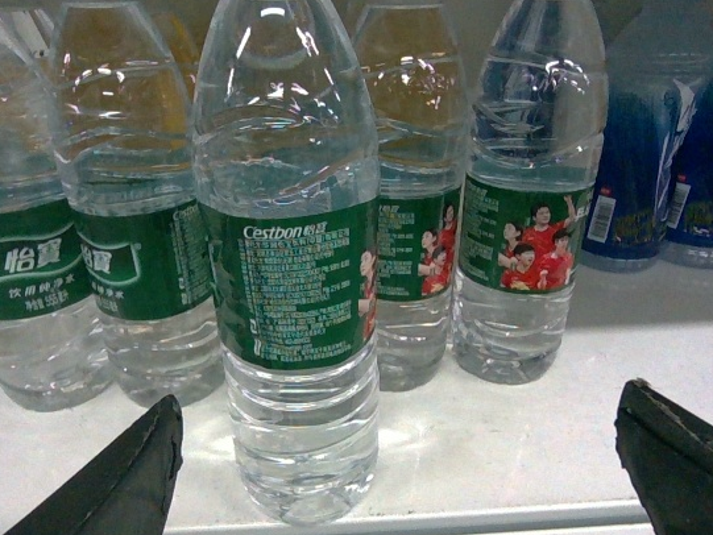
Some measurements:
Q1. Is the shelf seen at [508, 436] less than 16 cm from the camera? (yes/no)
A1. no

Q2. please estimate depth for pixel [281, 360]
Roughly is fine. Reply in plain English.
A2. Maybe 17 cm.

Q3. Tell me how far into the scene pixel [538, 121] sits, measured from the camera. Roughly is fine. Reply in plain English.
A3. That's 24 cm.

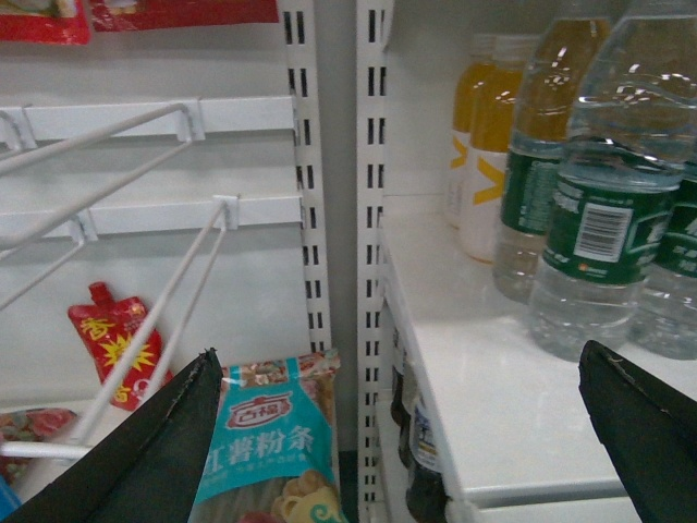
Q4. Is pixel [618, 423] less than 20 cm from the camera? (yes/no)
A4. yes

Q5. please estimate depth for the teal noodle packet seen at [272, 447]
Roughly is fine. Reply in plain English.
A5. Maybe 45 cm.

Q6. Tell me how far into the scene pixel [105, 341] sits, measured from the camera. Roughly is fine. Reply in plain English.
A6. That's 53 cm.

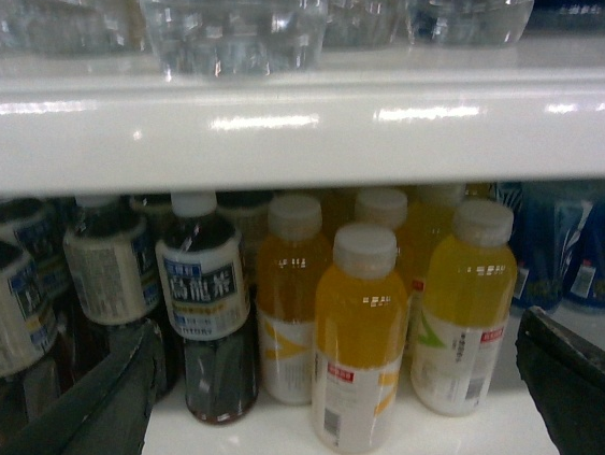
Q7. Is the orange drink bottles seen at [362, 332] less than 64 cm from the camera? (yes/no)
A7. yes

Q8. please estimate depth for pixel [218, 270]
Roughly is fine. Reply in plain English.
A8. Maybe 30 cm.

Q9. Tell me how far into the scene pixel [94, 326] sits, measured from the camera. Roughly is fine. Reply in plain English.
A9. That's 33 cm.

